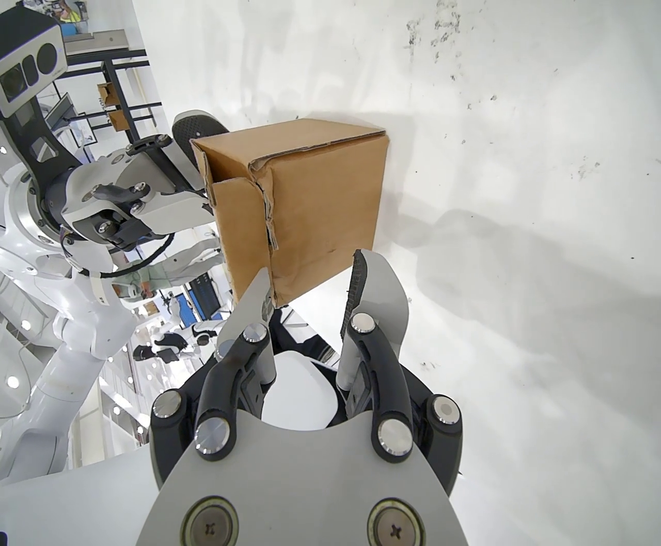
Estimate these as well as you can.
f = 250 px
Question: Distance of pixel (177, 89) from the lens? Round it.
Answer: 38 cm

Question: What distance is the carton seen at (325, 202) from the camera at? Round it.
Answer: 13 cm

